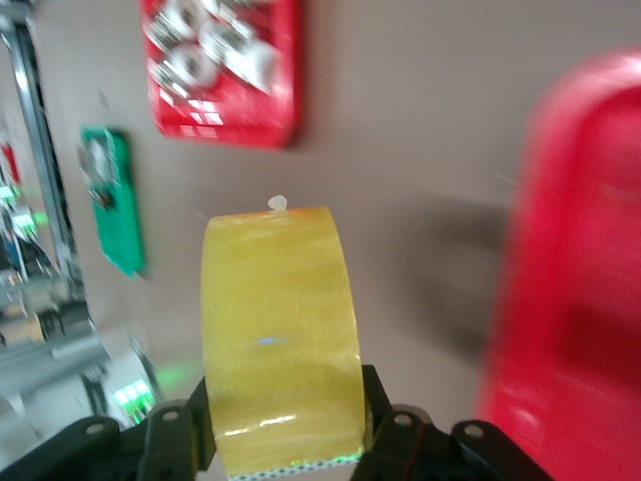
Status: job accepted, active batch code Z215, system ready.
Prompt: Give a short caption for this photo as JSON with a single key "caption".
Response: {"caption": "A robot gripper at a grey surface with plastic trays"}

Prompt: Point (69, 52) and point (303, 20): which of them is farther from the lens?
Response: Point (69, 52).

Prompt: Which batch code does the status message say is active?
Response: Batch code Z215.

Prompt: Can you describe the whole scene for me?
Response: A black gripper at the bottom of the view is around a roll of yellow tape, above a grey surface. Plastic trays sit on the surface, and one of them holds several shiny metal and white parts. On the left there is a metal frame with some equipment and glowing green lights.

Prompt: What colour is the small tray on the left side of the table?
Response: The small tray on the left is green.

